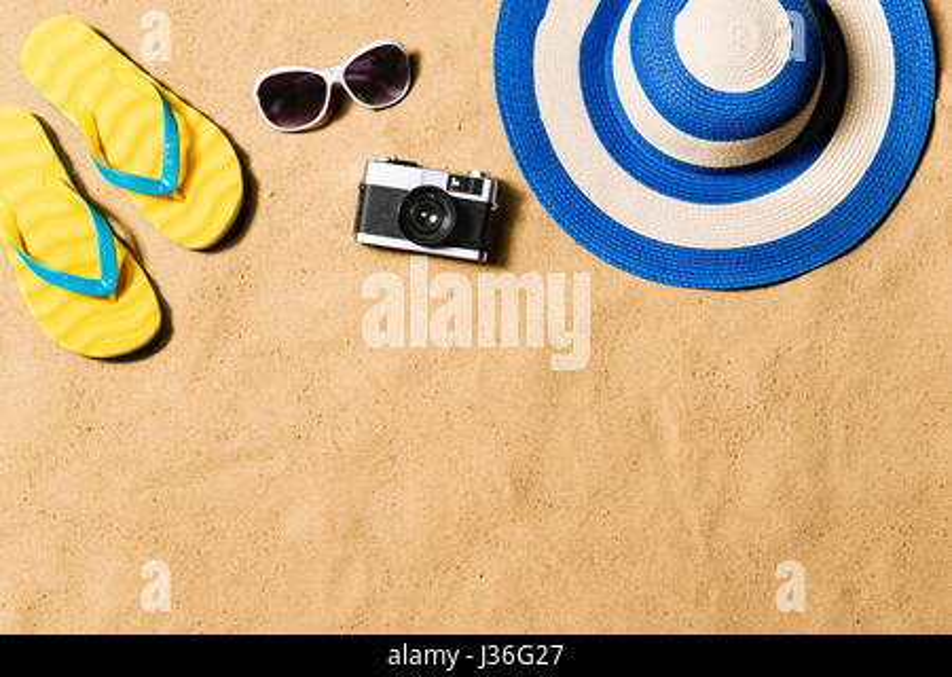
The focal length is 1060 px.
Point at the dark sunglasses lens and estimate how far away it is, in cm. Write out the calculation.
Pixel: (293, 98)
Edges: (261, 104), (326, 94)
Apparent size = √((326 - 261)² + (104 - 94)²) = 66 px
Actual size ≈ 6.1 cm
Distance = focal length × actual size / apparent size = 1060 × 6.1 / 66 = 98.0 cm
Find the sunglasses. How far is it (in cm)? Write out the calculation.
Pixel: (318, 87)
Edges: (259, 106), (411, 66)
Apparent size = √((411 - 259)² + (106 - 66)²) = 157 px
Actual size ≈ 14.4 cm
Distance = focal length × actual size / apparent size = 1060 × 14.4 / 157 = 97.2 cm
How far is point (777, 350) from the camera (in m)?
0.983
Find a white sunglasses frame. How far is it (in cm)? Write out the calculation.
Pixel: (331, 81)
Edges: (257, 106), (411, 62)
Apparent size = √((411 - 257)² + (106 - 62)²) = 160 px
Actual size ≈ 14.7 cm
Distance = focal length × actual size / apparent size = 1060 × 14.7 / 160 = 97.4 cm
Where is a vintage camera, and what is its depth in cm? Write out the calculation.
Pixel: (426, 210)
Edges: (360, 199), (489, 221)
Apparent size = √((489 - 360)² + (221 - 199)²) = 131 px
Actual size ≈ 11.7 cm
Distance = focal length × actual size / apparent size = 1060 × 11.7 / 131 = 94.7 cm
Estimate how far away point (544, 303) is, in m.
0.986
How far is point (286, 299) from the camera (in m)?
0.988
